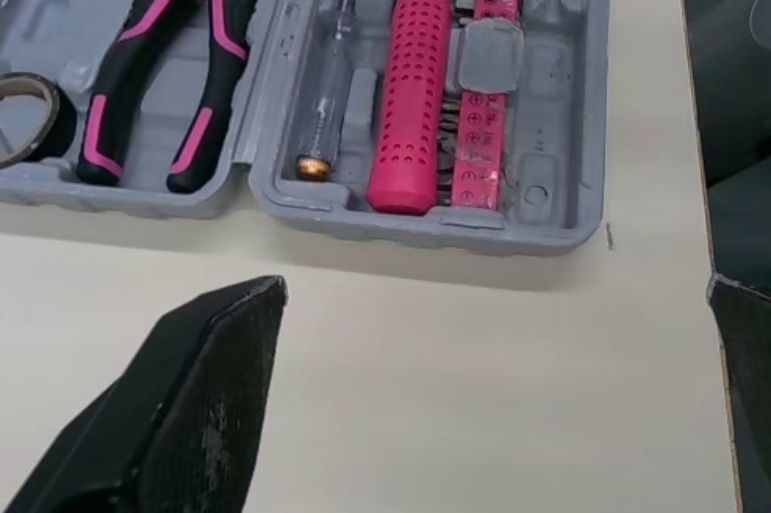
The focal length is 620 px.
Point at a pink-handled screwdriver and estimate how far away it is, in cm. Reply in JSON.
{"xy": [404, 171], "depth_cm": 20.9}
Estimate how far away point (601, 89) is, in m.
0.224
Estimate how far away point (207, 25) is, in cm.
24.2
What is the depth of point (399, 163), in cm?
21.0
